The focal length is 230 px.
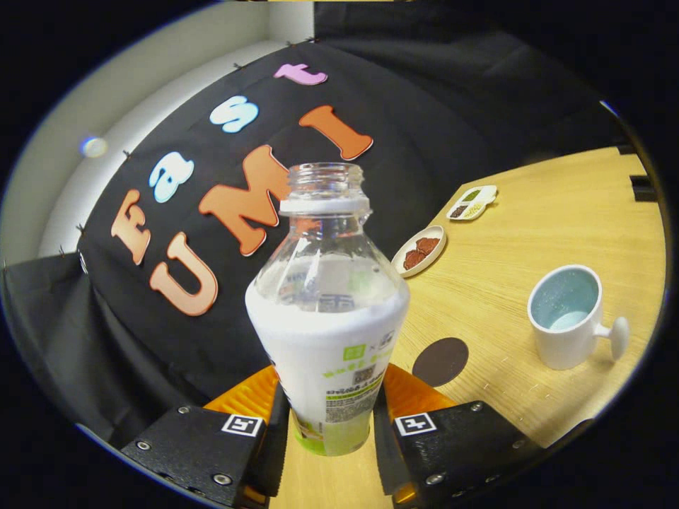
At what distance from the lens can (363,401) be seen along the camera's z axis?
8.5 centimetres

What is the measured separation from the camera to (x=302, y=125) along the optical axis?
0.733 m

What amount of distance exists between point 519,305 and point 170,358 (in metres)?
1.136

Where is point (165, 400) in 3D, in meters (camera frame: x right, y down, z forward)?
(-0.678, 0.645, 0.516)

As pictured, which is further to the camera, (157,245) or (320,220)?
(157,245)

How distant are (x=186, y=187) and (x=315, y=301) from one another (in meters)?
0.882

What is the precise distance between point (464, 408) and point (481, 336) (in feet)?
0.844

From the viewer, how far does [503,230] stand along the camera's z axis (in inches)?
15.54

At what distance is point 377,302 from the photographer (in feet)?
0.227

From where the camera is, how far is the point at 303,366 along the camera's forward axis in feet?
0.228

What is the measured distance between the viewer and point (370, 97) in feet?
2.494

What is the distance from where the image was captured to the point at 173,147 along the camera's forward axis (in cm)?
67.0

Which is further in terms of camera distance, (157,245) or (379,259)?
(157,245)

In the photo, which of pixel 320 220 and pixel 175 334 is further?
pixel 175 334

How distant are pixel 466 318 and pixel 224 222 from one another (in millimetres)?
745

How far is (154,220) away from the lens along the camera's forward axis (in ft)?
2.200

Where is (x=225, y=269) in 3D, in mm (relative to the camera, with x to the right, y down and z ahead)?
(-384, 56, 714)

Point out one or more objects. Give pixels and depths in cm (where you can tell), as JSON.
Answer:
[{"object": "wooden table", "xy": [510, 297], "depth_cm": 27.2}, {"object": "dark round coaster", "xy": [440, 361], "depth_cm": 28.1}, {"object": "divided white dish", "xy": [472, 203], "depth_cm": 57.9}, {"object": "white cup", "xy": [570, 316]}, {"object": "black cloth wall", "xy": [157, 318], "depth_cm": 67.6}, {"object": "small oval dish", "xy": [419, 252], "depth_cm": 61.0}]
